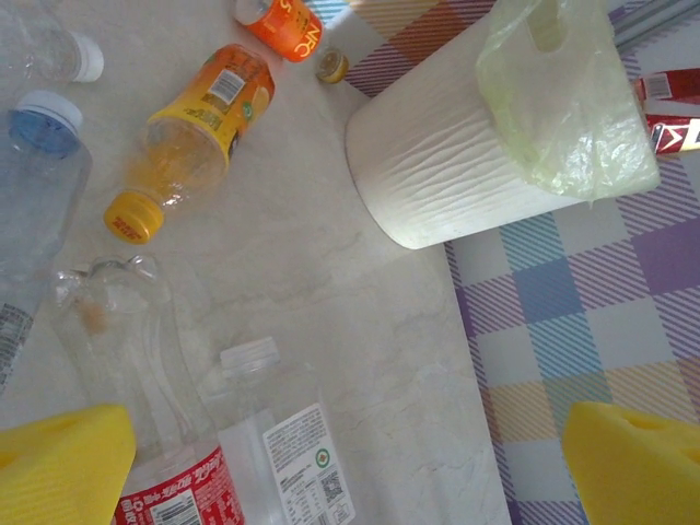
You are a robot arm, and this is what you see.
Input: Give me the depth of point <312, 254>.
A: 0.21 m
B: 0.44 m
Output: B
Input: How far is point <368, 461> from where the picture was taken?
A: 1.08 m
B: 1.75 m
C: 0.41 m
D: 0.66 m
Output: C
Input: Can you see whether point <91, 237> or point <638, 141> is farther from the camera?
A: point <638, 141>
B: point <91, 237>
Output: A
